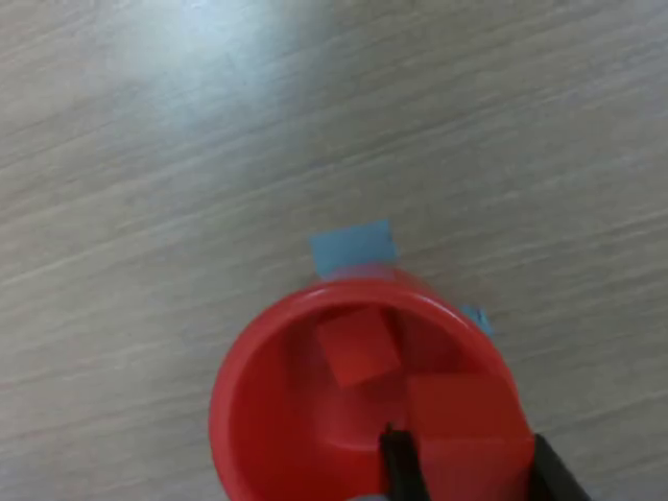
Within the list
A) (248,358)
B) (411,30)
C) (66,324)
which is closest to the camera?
(248,358)

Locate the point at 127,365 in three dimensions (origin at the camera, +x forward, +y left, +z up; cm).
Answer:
(27.8, 8.9, -4.9)

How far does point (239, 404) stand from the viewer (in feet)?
0.651

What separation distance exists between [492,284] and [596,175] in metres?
0.058

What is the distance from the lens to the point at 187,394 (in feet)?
0.912

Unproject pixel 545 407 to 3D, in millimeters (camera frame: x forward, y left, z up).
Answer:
(267, -88, -64)

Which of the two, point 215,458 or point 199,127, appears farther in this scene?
point 199,127

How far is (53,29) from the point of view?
0.837 ft

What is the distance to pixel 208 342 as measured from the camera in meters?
0.273

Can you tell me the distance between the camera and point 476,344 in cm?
18.4

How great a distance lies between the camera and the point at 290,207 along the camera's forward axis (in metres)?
0.261

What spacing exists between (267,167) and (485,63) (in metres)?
0.094

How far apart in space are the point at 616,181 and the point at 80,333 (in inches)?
8.99

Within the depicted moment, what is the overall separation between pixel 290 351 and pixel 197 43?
0.127m

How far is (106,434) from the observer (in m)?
0.284

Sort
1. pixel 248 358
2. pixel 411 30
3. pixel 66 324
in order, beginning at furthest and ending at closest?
pixel 66 324, pixel 411 30, pixel 248 358

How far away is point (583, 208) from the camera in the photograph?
252mm

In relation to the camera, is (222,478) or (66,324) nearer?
(222,478)

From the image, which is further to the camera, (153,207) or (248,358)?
(153,207)

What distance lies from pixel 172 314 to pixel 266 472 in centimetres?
9.1

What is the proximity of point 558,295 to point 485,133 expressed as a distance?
7.2 cm

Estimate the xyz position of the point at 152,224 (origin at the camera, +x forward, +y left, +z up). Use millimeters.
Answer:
(266, 75, 12)

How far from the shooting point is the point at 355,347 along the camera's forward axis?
0.235 metres
